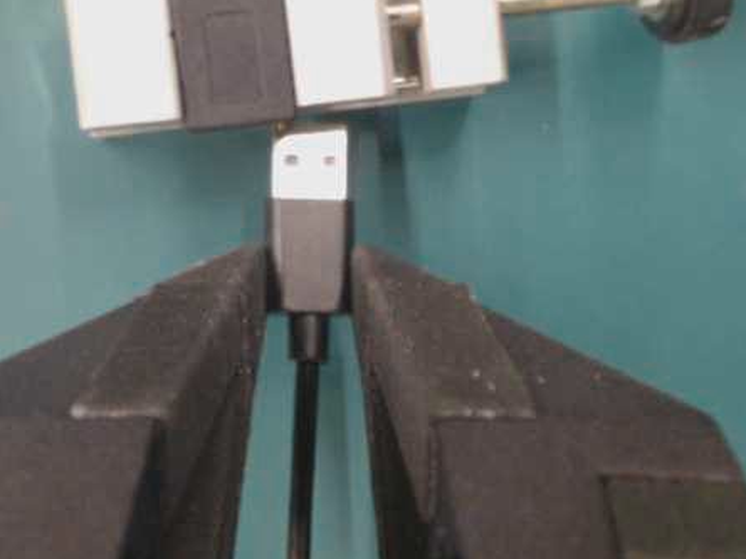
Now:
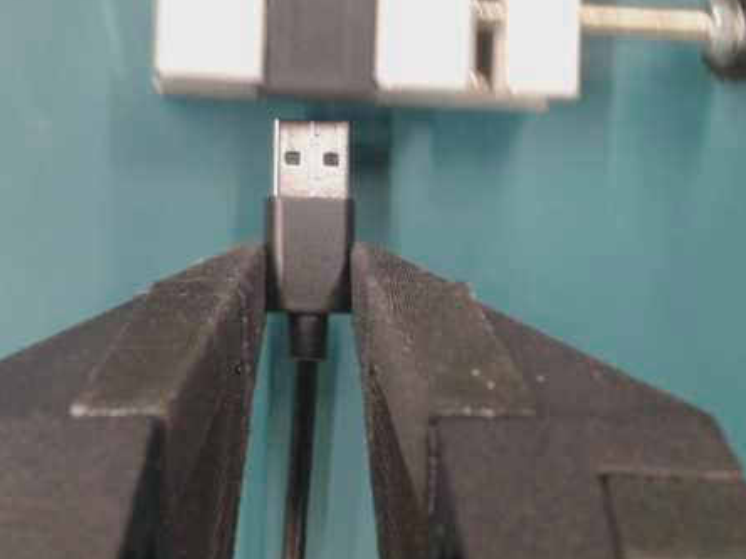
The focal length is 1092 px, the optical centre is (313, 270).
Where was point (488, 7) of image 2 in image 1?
[402, 10]
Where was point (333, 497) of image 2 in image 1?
[324, 508]
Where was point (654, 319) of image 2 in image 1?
[628, 289]
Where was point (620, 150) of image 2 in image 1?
[571, 124]
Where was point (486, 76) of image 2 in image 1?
[417, 75]
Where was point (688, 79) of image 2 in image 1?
[632, 42]
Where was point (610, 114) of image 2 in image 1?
[556, 90]
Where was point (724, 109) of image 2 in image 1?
[673, 70]
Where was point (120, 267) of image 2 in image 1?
[83, 316]
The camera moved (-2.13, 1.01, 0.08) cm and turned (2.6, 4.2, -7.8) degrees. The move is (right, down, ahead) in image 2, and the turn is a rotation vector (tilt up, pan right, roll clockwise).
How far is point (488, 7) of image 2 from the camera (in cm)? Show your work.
Match in image 1: (402, 10)
Lens distortion: small
With the camera's turn undone = (402, 10) rotated by (-2.6, -4.2, 7.8) degrees = (352, 72)
Parallax in x = 352 − 488 = -136 px
Pixels from centre = 352 − 313 = 39 px
Depth = (focal length × move right − pixels from centre × move ahead) / parallax = (1092 × (-2.13) − 39 × 0.08) / (-136) = (-2325.96 − 3.12) / (-136) = -2329.08 / (-136) = 17.1 cm
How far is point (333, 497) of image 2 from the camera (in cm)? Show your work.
Match in image 1: (324, 508)
Lens distortion: small
With the camera's turn undone = (324, 508) rotated by (-2.6, -4.2, 7.8) degrees = (207, 555)
Parallax in x = 207 − 333 = -126 px
Pixels from centre = 207 − 313 = -106 px
Depth = (focal length × move right − pixels from centre × move ahead) / parallax = (1092 × (-2.13) − (-106) × 0.08) / (-126) = (-2325.96 − (-8.48)) / (-126) = -2317.48 / (-126) = 18.4 cm
